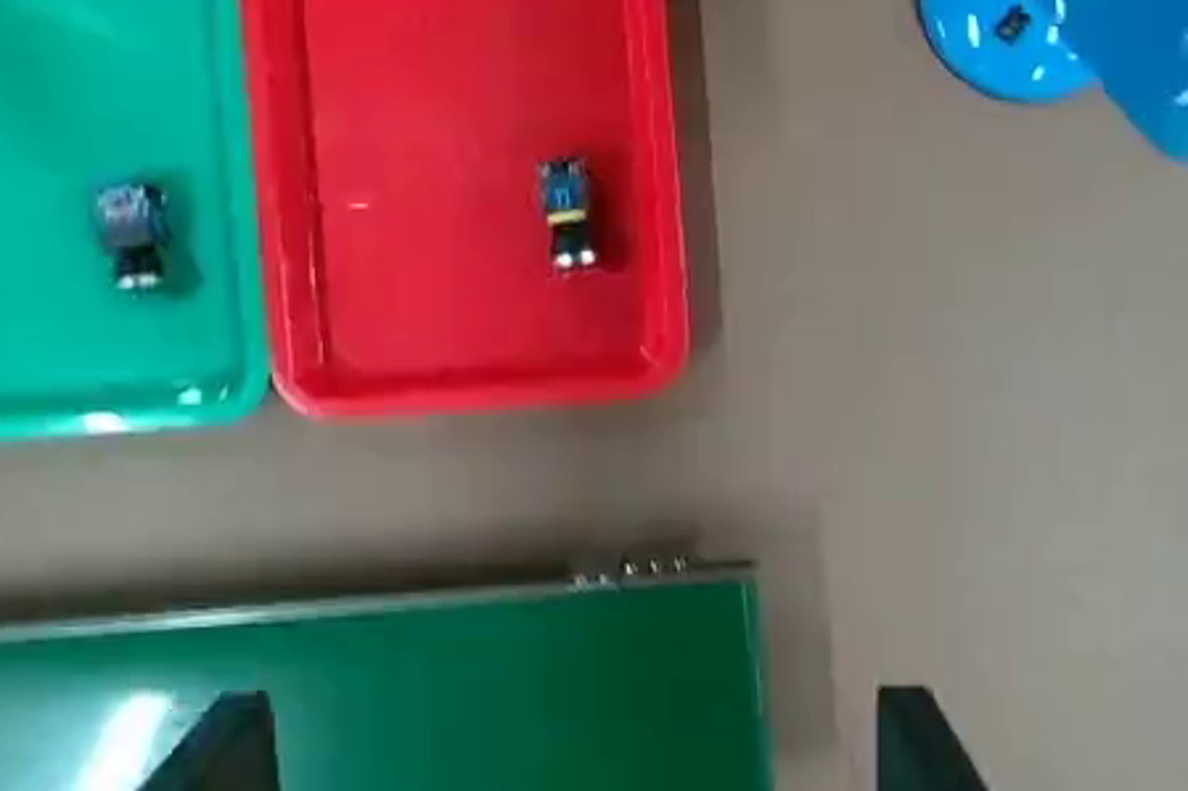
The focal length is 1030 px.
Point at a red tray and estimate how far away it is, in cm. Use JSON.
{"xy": [453, 33], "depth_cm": 65.9}
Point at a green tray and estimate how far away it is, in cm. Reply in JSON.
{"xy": [35, 59], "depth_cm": 66.5}
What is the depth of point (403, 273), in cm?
66.6
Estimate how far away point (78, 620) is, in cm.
68.1
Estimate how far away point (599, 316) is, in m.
0.663
